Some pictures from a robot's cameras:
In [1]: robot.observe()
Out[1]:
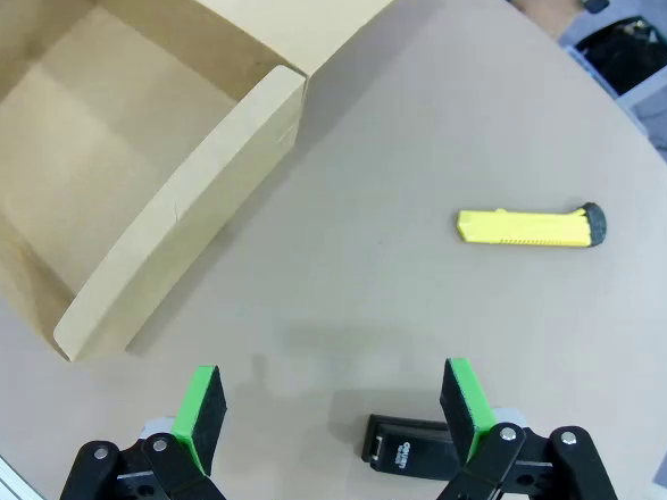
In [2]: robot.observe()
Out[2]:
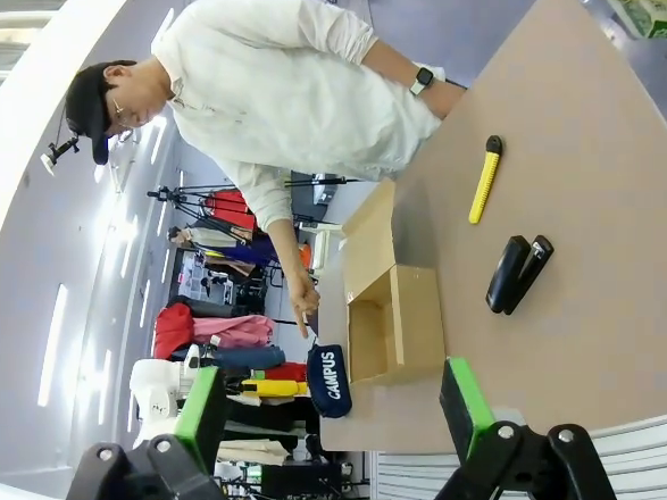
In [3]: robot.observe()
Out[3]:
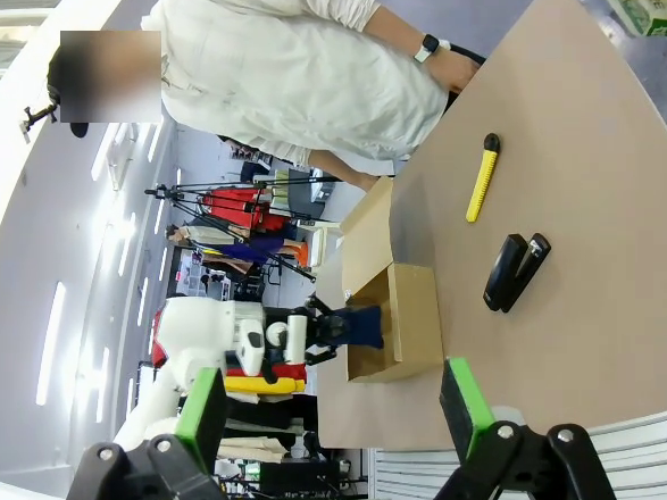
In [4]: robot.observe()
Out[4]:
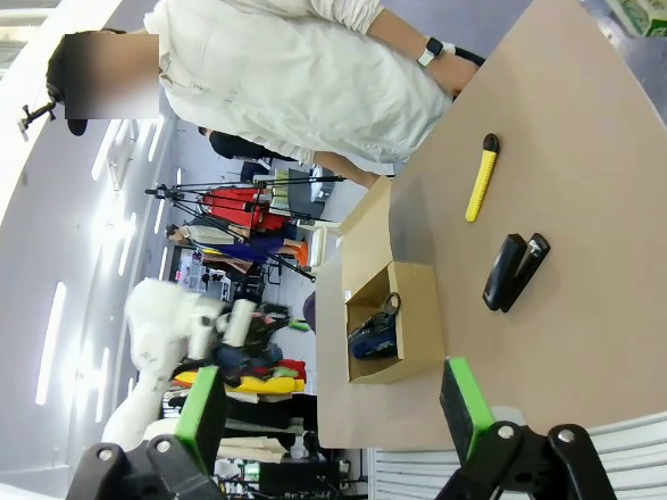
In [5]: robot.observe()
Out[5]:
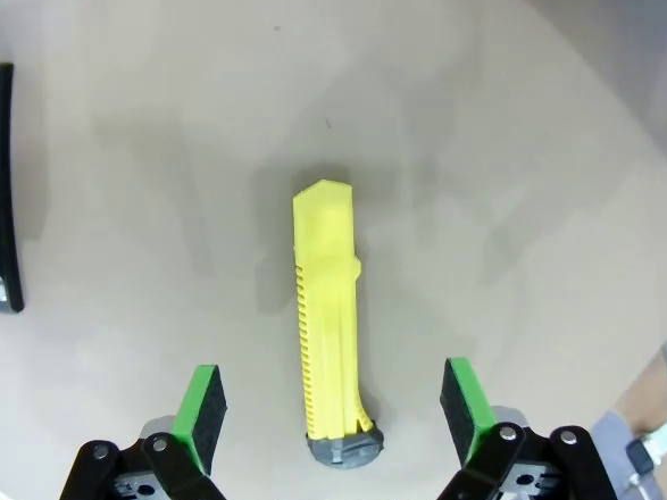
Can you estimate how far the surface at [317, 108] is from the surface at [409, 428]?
approx. 16.4 centimeters
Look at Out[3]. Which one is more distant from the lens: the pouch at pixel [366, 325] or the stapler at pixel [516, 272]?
the pouch
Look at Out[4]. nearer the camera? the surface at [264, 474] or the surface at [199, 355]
the surface at [199, 355]
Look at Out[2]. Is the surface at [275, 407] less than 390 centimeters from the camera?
yes
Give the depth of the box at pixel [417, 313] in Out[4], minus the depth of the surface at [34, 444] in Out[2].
-169.7 centimeters
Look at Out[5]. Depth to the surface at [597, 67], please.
approx. 14.5 centimeters
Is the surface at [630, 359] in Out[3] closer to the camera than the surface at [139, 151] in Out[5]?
no
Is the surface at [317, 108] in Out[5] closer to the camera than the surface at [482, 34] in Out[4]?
yes
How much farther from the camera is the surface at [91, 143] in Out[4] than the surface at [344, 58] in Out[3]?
274.7 centimeters
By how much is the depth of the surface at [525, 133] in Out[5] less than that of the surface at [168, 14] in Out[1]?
6.9 centimeters
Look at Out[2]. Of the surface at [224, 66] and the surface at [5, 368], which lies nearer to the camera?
the surface at [224, 66]
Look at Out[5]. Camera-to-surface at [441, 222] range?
approx. 16.4 centimeters
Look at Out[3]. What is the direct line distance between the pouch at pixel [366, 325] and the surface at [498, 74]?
approx. 48.8 centimeters
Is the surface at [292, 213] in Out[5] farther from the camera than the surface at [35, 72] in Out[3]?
no
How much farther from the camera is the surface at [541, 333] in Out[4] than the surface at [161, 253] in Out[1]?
29.4 centimeters
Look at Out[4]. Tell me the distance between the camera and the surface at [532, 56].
approx. 52.3 centimeters
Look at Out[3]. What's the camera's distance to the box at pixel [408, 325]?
approx. 67.2 centimeters
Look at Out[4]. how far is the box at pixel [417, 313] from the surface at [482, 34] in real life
approx. 178.5 centimeters
